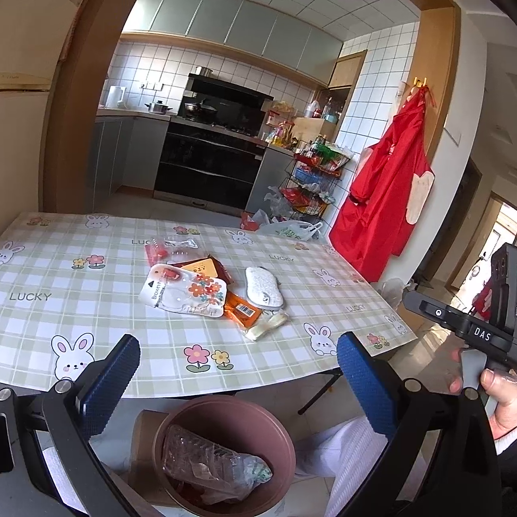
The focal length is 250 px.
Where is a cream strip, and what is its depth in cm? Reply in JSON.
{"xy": [267, 325], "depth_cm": 47.1}
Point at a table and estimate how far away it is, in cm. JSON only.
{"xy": [39, 278], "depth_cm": 37.8}
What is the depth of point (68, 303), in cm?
36.5
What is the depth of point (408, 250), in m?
1.126
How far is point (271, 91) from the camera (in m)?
2.217
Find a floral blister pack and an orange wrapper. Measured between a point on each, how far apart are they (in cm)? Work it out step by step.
Floral blister pack: at (185, 294), depth ≈ 47.5 cm
Orange wrapper: at (243, 312), depth ≈ 50.0 cm
Gap in the image plane ≈ 12.2 cm
Depth gap = 50.0 - 47.5 = 2.5 cm
Straight-line distance = √(gap in the image plane² + depth gap²) = √(12.2² + 2.5²) = 12.5 cm
